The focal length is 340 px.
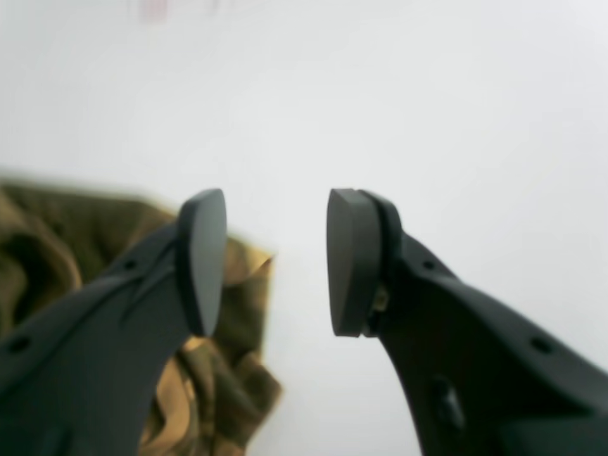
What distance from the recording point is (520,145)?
0.638ft

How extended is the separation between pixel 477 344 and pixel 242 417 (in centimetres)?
17.5

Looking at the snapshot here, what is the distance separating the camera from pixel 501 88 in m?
0.200

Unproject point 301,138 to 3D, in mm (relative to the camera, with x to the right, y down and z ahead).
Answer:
(-2, -57, 220)

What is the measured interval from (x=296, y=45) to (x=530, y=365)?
226 mm

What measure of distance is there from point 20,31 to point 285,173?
0.825ft

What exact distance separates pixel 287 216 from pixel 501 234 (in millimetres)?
120

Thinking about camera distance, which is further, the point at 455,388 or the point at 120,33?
the point at 120,33

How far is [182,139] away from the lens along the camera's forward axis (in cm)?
23.5

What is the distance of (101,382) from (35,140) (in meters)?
0.270

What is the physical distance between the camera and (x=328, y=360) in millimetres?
201

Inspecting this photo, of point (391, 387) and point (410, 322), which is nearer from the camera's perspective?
point (410, 322)

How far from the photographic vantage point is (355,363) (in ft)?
0.650

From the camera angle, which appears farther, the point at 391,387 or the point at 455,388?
the point at 391,387

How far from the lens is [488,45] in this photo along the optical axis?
20.4cm

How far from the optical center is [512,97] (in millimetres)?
198

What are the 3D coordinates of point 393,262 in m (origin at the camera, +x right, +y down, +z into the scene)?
(0.022, 0.008, 0.086)

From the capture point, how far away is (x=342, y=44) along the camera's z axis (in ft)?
0.724

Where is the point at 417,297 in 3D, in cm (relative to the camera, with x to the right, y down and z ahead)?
(2.6, 1.6, 8.0)

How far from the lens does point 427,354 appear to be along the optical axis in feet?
0.257

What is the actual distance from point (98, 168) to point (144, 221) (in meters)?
0.056
